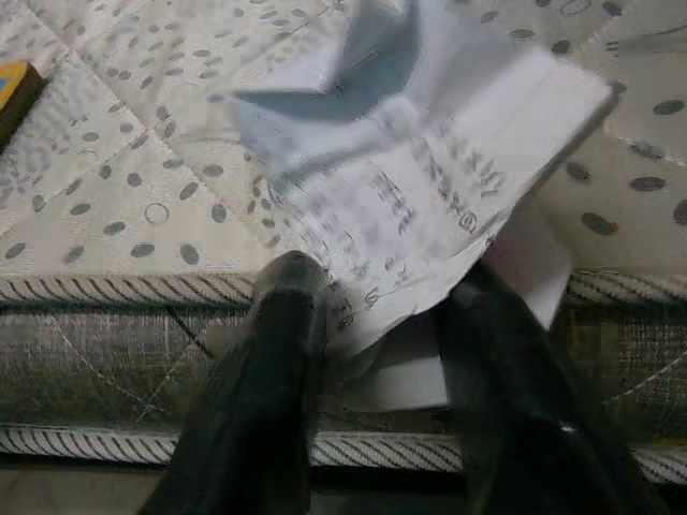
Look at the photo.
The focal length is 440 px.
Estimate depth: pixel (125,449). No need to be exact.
Roughly 7 inches.
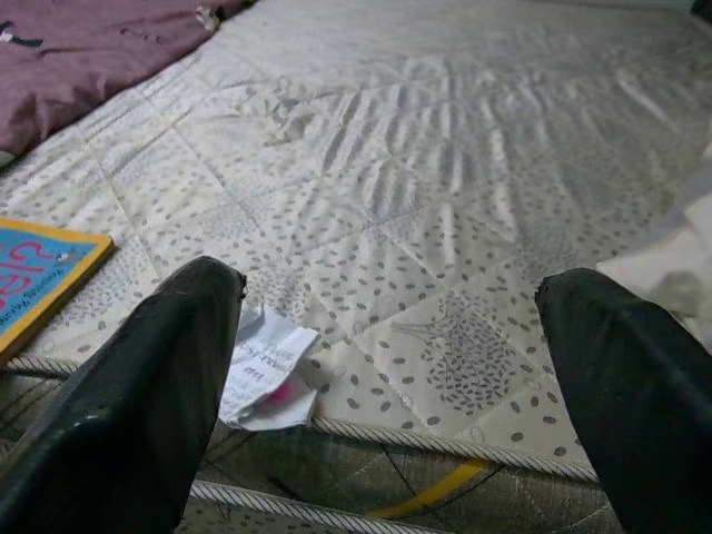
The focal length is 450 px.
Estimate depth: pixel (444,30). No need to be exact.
Roughly 38 inches.
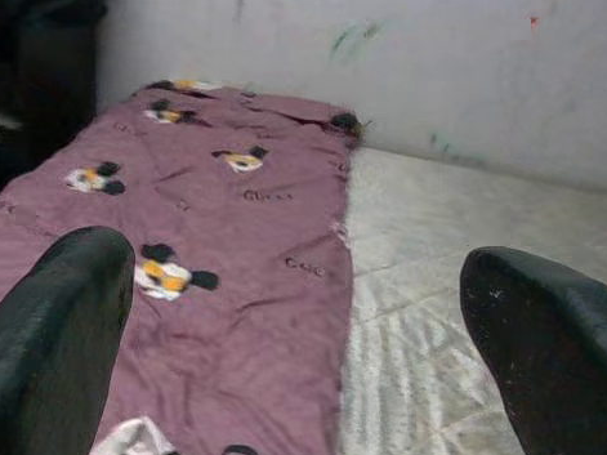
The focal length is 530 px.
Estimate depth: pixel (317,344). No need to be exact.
Roughly 26 inches.
